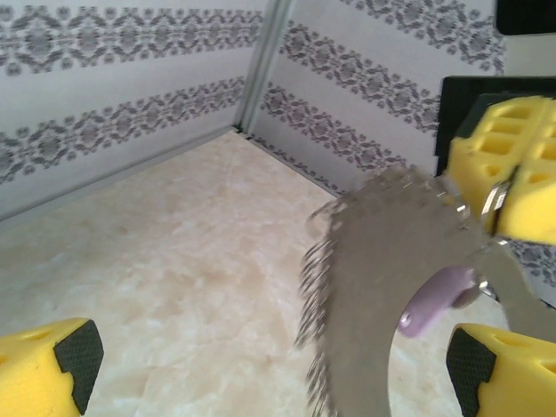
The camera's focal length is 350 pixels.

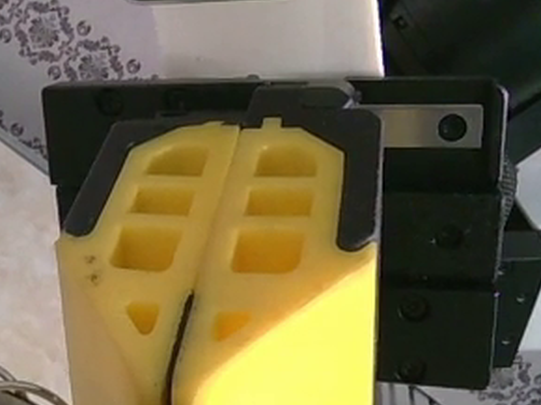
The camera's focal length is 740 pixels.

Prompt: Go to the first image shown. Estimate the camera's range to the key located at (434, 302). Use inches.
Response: 5.7 inches

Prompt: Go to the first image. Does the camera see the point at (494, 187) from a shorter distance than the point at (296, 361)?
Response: yes

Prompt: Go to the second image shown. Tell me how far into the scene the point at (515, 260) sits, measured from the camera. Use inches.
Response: 10.4 inches

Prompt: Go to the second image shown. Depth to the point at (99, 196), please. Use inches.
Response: 4.9 inches

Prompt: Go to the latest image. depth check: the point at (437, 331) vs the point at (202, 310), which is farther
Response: the point at (437, 331)

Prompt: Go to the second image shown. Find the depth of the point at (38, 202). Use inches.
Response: 24.4 inches

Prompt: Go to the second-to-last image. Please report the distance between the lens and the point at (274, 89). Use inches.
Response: 30.8 inches

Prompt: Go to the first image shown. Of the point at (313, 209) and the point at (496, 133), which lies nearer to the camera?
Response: the point at (496, 133)

